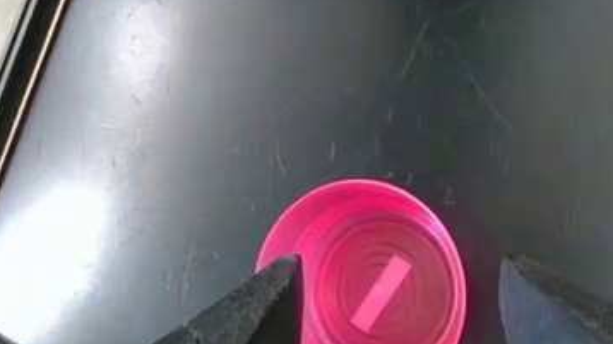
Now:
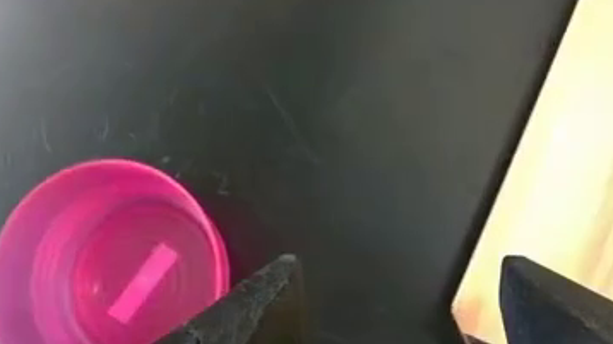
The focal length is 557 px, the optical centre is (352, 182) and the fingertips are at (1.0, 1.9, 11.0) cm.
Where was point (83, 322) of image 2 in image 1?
[329, 331]
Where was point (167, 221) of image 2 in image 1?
[401, 230]
